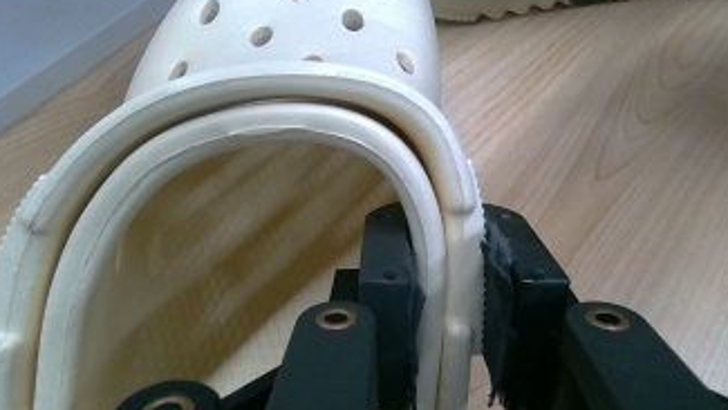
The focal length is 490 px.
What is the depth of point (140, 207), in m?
0.09
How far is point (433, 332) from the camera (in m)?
0.09
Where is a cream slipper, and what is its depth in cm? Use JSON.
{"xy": [117, 276], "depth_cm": 9.7}
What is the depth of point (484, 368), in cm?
17.3
